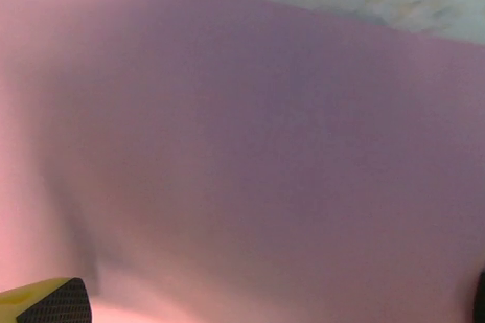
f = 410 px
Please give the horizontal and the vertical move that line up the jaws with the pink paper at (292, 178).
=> Right: 0.2 centimetres, up: 2.6 centimetres
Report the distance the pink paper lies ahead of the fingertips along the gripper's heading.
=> Approx. 1.0 centimetres
